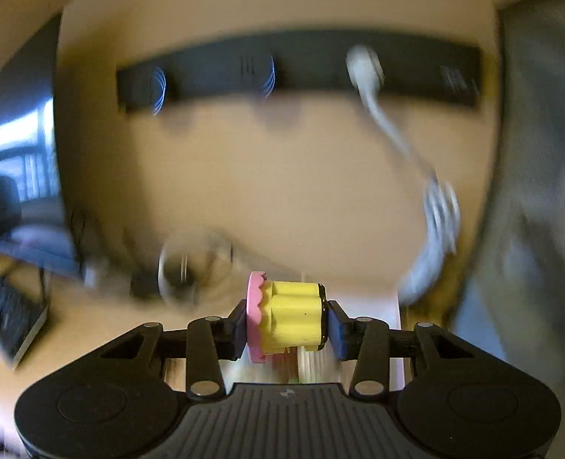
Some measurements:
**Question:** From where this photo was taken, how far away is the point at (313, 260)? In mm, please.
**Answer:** 396 millimetres

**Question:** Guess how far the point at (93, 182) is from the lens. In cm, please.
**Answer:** 43.6 centimetres

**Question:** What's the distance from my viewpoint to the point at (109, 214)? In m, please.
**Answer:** 0.458 metres

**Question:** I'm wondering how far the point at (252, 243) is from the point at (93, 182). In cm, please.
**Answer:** 33.2 centimetres

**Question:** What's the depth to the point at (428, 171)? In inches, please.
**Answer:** 11.8 inches

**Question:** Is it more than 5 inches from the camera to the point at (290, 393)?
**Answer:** no

